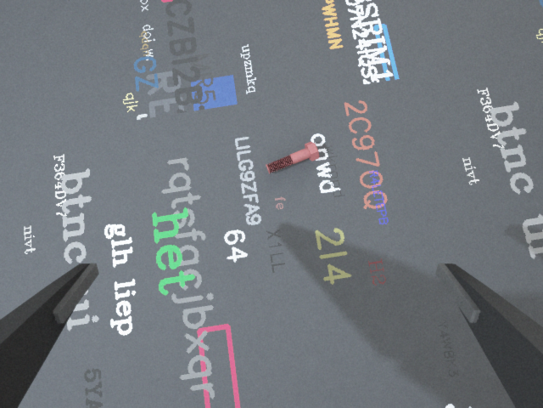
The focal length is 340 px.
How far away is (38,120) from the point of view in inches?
8.01

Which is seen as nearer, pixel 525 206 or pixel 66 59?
pixel 525 206

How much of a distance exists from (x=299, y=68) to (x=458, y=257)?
0.141m

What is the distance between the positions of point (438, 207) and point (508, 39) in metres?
0.114

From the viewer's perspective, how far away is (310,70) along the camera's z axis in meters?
0.204

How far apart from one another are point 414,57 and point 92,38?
0.654 feet

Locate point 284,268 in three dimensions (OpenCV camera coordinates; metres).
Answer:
(0.007, 0.035, 0.184)

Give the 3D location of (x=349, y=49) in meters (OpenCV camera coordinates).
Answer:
(0.048, -0.094, 0.206)

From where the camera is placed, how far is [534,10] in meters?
0.207

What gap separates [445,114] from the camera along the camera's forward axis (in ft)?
0.646

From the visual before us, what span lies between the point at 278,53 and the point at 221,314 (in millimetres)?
156

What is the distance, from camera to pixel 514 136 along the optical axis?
0.193 metres

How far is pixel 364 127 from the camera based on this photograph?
0.197 m

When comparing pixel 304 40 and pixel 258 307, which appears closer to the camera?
pixel 258 307

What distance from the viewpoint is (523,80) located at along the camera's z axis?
19.9 centimetres

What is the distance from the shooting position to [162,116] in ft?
0.662
